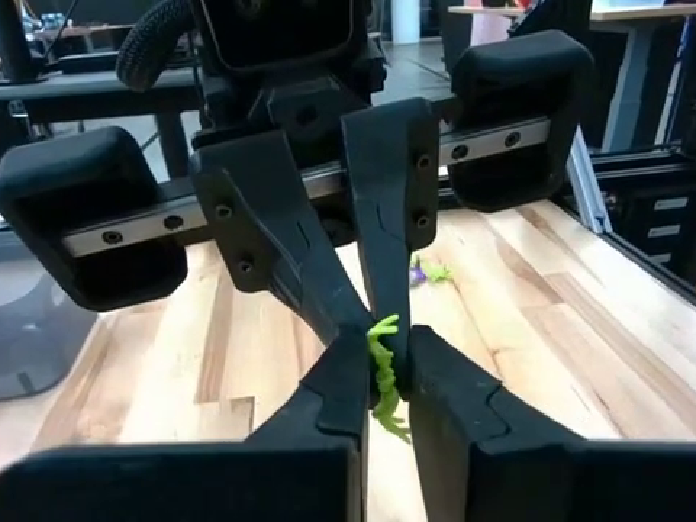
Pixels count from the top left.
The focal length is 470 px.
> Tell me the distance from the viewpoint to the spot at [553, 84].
I'd say 6.1 in.
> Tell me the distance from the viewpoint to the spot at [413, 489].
I'd say 10.2 in.
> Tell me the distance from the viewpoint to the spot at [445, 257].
I'd say 19.1 in.
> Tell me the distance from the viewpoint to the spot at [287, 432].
I'd say 2.4 in.
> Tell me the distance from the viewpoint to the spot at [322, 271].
I'd say 4.8 in.
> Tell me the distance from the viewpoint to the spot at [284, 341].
I'd say 15.0 in.
